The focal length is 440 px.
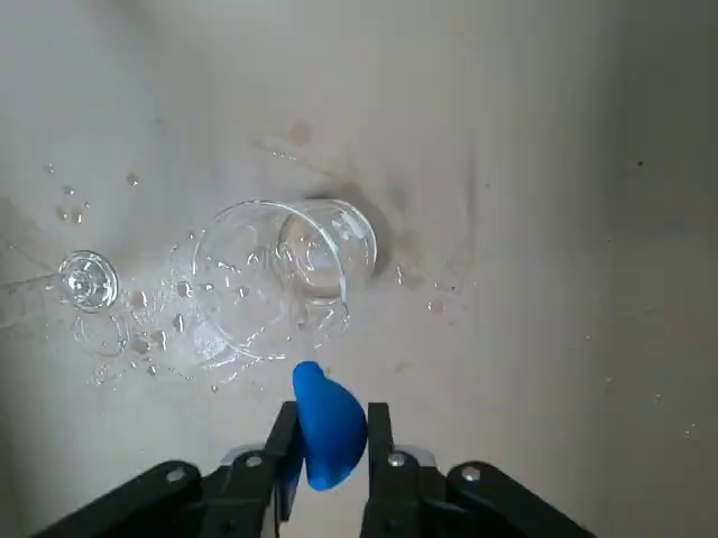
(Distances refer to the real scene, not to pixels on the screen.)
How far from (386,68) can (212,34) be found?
143 mm

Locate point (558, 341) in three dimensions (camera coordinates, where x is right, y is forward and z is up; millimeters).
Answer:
(153, 335, -55)

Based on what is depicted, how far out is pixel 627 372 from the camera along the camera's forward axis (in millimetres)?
330

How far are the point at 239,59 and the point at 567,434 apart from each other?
0.398 meters

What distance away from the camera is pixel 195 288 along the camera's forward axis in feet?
1.276

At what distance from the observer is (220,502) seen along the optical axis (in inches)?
3.38

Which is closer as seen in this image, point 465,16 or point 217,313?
point 465,16

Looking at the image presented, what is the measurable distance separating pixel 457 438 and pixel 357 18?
1.128 feet

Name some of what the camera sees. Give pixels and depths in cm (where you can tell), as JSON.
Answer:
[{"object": "beaker", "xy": [282, 275]}, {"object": "pipette", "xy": [328, 426], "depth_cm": 13.6}]

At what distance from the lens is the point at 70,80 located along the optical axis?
373 mm

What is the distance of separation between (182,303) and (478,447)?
0.290 meters

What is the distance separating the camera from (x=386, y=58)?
1.047ft

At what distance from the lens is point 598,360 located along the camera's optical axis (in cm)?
33.2

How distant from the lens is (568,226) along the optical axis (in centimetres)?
31.8

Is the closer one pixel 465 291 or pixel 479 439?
pixel 465 291

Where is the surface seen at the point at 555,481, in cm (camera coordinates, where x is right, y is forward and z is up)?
(16.3, 35.9, -17.6)

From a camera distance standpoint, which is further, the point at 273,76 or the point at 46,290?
the point at 46,290

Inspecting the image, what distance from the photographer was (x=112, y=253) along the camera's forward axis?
399 millimetres
